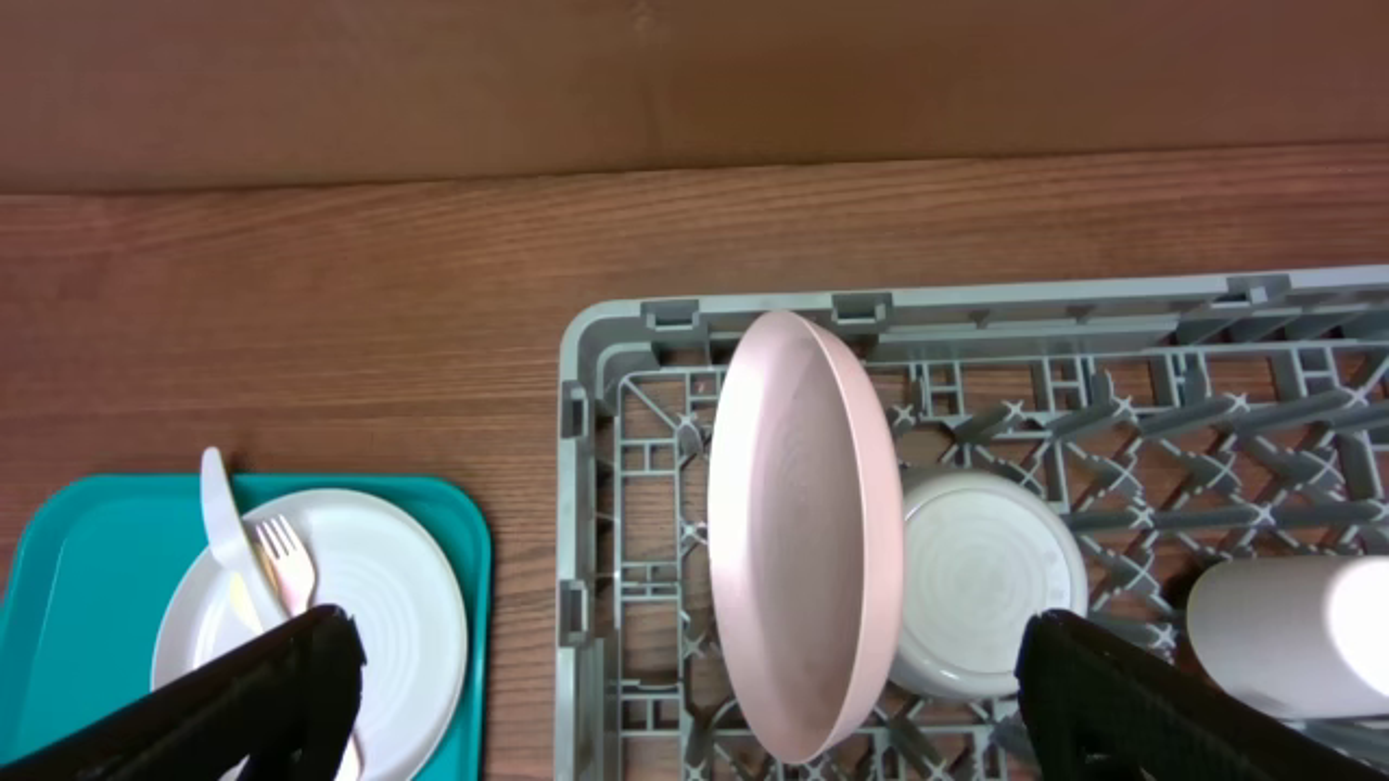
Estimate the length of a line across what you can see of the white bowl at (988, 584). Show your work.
Real size ≈ 9.7 cm
Edges: (985, 696), (1000, 475)
Size in pixels = sqrt((1000 - 985)^2 + (696 - 475)^2) = 222 px
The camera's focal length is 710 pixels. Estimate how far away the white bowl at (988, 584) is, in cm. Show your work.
Distance = focal length * real size / size in pixels = 710 * 9.7 / 222 = 31.0 cm
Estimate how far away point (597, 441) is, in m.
0.440
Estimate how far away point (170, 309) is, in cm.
49.4
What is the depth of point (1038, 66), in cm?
38.8
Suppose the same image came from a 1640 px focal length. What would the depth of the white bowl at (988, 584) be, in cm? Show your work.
Distance = focal length * real size / size in pixels = 1640 * 9.7 / 222 = 71.7 cm
